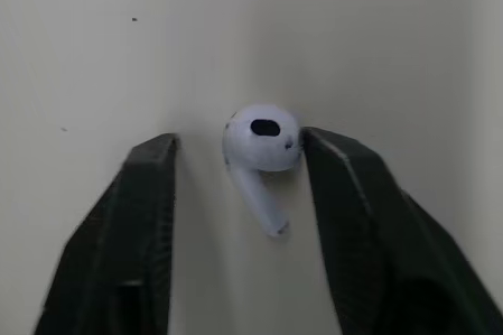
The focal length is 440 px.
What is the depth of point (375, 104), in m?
0.098
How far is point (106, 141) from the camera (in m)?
0.102
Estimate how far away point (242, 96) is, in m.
0.099
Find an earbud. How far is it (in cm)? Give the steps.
Location: (262, 139)
Edge pixels: (261, 105), (261, 224)
Size in pixels = 224 − 105 = 119 px
True size ≈ 2.7 cm
Depth = focal length × true size / size in pixels = 440 × 2.7 / 119 = 10.0 cm
